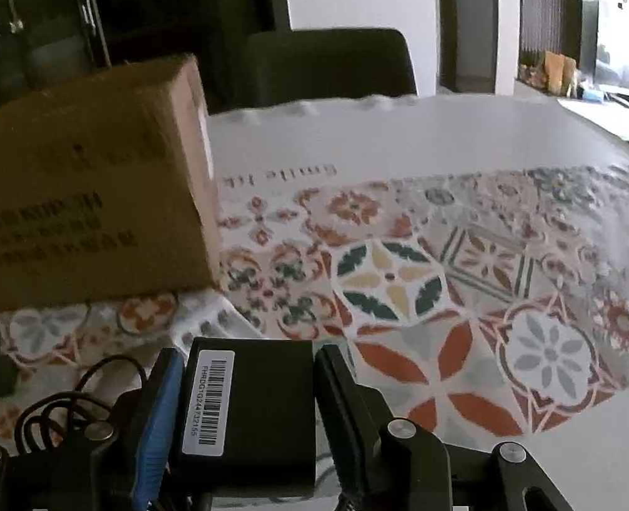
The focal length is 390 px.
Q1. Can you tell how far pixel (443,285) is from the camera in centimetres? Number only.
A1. 28

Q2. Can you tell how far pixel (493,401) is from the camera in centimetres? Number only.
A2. 20

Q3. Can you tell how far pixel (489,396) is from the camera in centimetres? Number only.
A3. 20

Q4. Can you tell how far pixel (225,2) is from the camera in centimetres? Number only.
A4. 129

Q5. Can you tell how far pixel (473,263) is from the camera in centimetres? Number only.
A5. 29

